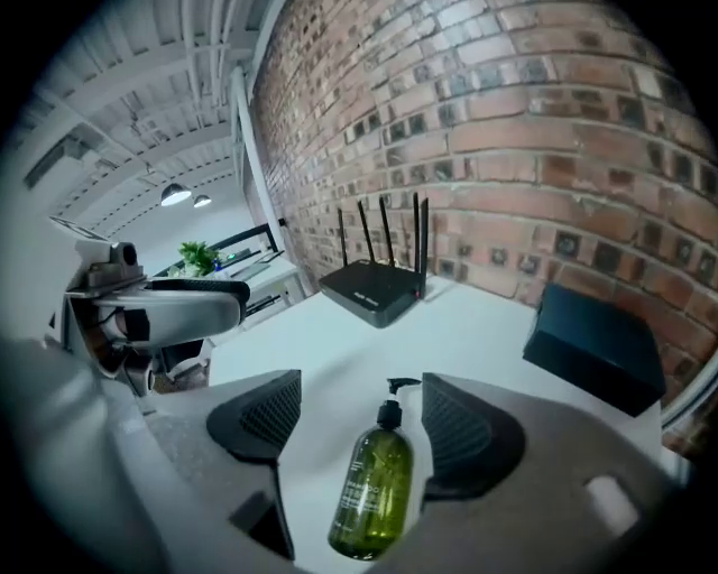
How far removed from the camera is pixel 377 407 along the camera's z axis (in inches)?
7.75

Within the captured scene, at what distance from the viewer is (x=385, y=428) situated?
0.452 feet

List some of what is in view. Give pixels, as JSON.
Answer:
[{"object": "bottle", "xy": [370, 493]}]

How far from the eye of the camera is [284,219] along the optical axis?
60.74 inches

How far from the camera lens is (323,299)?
1.491 feet

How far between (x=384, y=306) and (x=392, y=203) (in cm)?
32.6

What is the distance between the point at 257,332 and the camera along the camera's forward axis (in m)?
0.39

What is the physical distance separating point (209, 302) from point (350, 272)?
38.8 centimetres

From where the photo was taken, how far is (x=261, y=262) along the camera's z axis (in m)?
0.95

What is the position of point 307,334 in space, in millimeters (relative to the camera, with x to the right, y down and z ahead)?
(-109, 102, 348)

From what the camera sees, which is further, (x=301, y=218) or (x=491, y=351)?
(x=301, y=218)

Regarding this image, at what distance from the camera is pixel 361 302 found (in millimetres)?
333

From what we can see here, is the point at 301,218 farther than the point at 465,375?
Yes

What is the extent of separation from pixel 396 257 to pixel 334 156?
1.515ft

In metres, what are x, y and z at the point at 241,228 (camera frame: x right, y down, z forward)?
(-3.477, -1.752, 4.303)

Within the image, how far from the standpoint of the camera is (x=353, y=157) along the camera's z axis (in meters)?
0.49

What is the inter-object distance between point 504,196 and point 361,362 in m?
0.39

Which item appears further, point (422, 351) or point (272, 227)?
point (272, 227)
